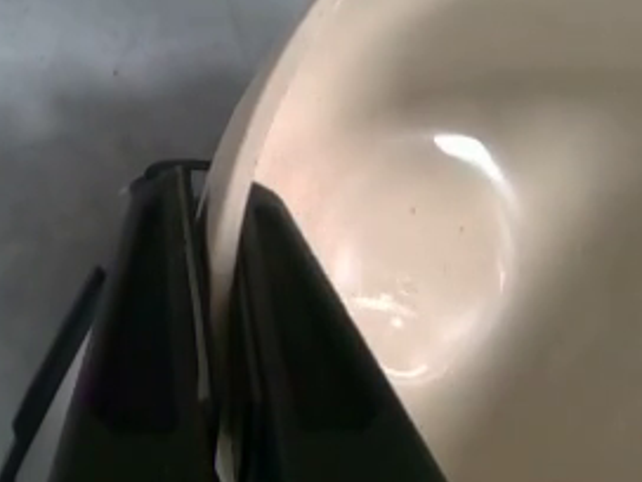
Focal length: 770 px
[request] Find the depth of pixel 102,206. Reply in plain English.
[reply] In camera coordinates, pixel 102,206 has a depth of 0.663 m.
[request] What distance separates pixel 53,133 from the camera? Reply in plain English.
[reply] The distance from the camera to pixel 53,133 is 0.638 m.
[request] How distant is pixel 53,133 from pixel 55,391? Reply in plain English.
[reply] The real-world distance between pixel 55,391 and pixel 53,133 is approximately 0.259 m.
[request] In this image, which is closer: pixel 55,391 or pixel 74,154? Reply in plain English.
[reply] From the camera's viewpoint, the closer of pixel 55,391 and pixel 74,154 is pixel 55,391.
